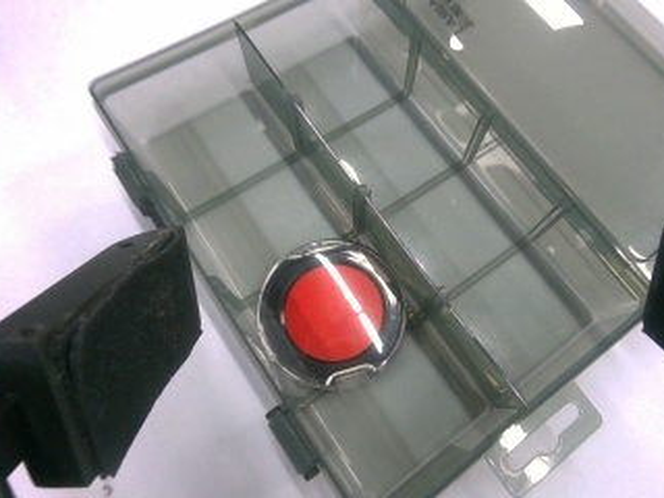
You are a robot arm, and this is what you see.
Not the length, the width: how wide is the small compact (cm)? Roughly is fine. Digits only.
6
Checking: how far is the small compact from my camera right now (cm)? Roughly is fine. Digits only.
18
